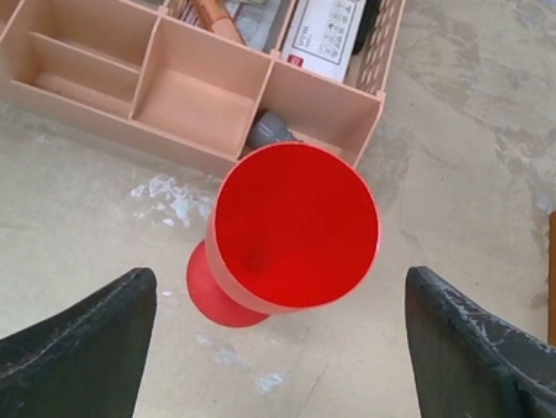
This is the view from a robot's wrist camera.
<question>Out of the point at 172,278 and the point at 485,252, which is closer in?</question>
<answer>The point at 172,278</answer>
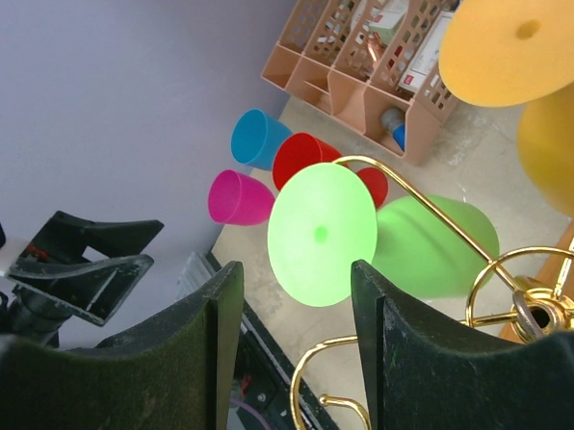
<question>Out of the point at 366,223 and the point at 311,40, which is closer in?</question>
<answer>The point at 366,223</answer>
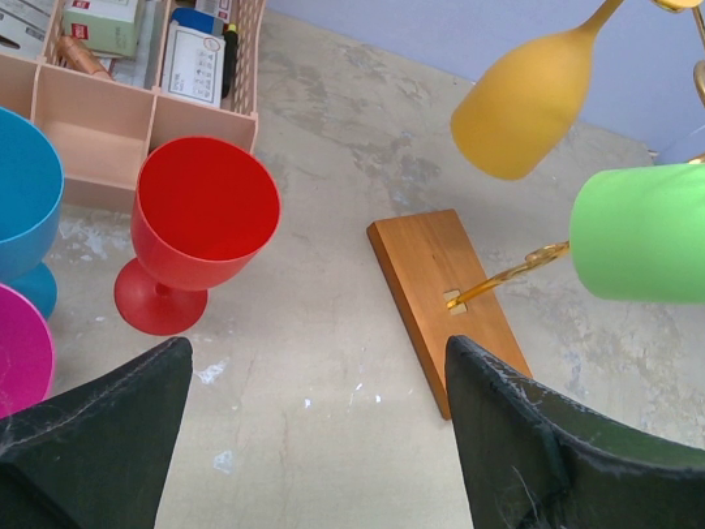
<question>Out of the point at 644,288 and the point at 4,12, which is closer in?</question>
<answer>The point at 644,288</answer>
